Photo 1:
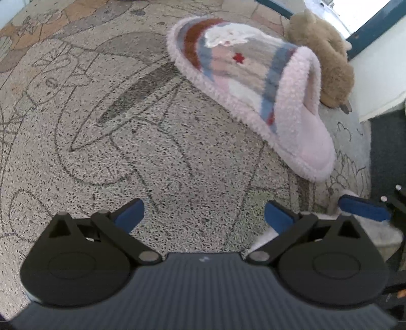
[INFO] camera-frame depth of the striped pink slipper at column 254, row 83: 16 centimeters
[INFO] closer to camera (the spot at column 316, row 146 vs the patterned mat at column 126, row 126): the patterned mat at column 126, row 126
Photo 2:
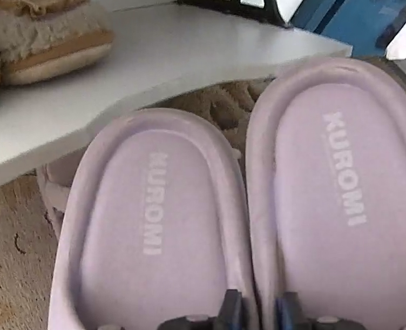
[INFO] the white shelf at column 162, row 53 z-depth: 34 centimeters
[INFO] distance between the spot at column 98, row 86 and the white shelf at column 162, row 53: 9 centimeters
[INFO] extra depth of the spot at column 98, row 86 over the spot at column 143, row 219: 11 centimeters
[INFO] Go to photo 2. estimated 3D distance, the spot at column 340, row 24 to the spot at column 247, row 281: 81 centimeters
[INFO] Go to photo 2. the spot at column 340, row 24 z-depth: 81 centimeters
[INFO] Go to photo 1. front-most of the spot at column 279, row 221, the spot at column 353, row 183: the spot at column 279, row 221
